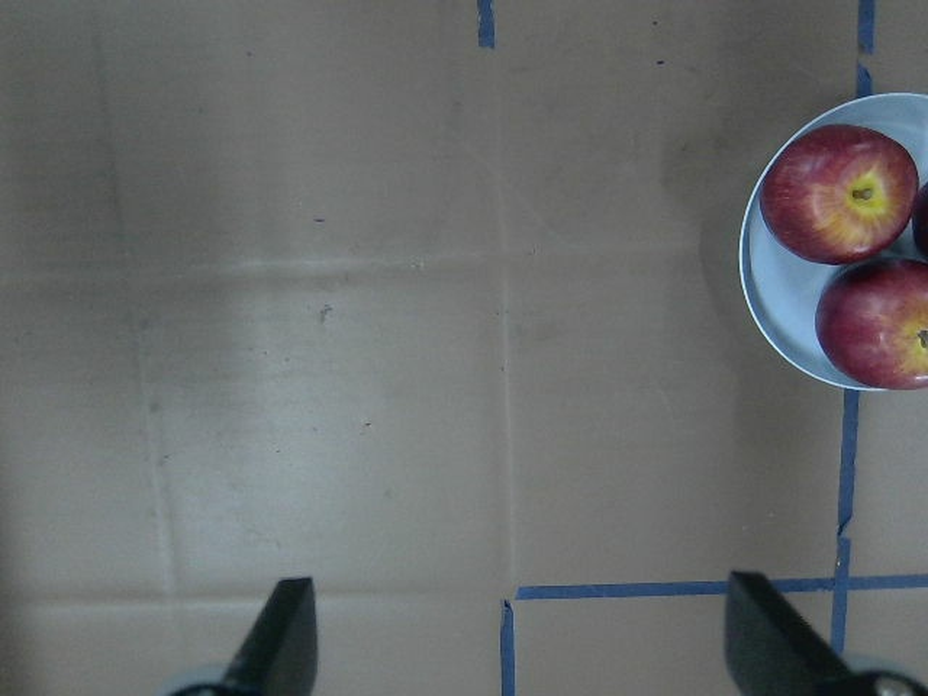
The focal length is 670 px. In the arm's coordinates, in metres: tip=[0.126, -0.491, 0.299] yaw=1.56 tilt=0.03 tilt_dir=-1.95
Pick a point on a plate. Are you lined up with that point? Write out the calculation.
Plate: at (775, 303)
Spot straight below the gripper: (499, 393)
Offset right in the image ≈ 0.177 m
Offset up in the image ≈ 0.057 m
Image right, in the arm's axes = (cos(yaw), sin(yaw)) = (cos(1.56), sin(1.56)) = (0.011, 1.000)
Image up, in the arm's axes = (-sin(yaw), cos(yaw)) = (-1.000, 0.011)
Move = offset right × image right + offset up × image up = 0.177 × (0.011, 1.000) + 0.057 × (-1.000, 0.011) = (-0.055, 0.178) m
New position = tip + move = (0.126, -0.491) + (-0.055, 0.178) = (0.071, -0.313) m
Length of the move = √((-0.055)² + 0.178²) = 0.186 m
Lined up (within 0.02 m)? 0.186 ≥ 0.02, so no
